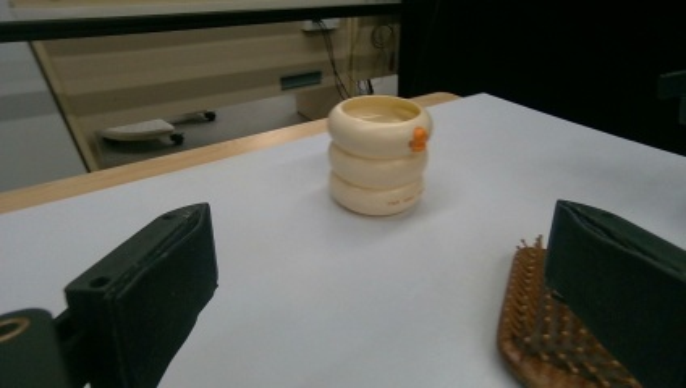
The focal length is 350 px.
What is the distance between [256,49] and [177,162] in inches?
43.30

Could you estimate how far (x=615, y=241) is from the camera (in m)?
0.071

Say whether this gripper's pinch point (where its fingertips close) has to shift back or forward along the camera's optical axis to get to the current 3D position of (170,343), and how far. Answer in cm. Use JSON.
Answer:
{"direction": "back", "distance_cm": 4.3}

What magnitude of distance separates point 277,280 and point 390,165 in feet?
0.467

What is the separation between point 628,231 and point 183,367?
0.797ft

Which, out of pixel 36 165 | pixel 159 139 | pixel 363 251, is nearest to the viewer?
pixel 363 251

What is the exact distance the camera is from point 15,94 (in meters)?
1.059

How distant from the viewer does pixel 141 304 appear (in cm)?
6.2

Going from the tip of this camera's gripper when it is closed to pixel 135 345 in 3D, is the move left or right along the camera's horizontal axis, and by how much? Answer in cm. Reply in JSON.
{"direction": "left", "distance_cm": 4.6}

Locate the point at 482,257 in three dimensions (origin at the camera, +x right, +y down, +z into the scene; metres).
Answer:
(0.123, 0.056, 0.311)

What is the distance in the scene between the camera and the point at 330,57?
163.8 centimetres

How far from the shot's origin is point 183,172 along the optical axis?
42.9 centimetres

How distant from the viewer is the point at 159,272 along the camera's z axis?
0.067m

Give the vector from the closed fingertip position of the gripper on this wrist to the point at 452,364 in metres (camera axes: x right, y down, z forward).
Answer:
(0.061, 0.103, 0.113)

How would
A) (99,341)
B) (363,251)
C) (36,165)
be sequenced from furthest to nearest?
1. (36,165)
2. (363,251)
3. (99,341)

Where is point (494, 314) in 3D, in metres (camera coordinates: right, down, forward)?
(0.112, 0.089, 0.259)

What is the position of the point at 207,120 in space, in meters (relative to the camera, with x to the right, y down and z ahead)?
(-0.816, -0.445, 2.108)

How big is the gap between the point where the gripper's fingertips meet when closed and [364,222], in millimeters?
239

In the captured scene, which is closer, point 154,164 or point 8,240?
point 8,240

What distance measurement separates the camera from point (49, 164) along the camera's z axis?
3.897 ft

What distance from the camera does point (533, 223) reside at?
35.1 centimetres

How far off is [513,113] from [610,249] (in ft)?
1.997

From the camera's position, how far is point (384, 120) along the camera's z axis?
369mm

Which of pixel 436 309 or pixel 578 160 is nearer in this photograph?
pixel 436 309

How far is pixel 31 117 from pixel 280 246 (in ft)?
4.108

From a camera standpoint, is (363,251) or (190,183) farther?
(190,183)

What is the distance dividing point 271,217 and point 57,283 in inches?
7.10
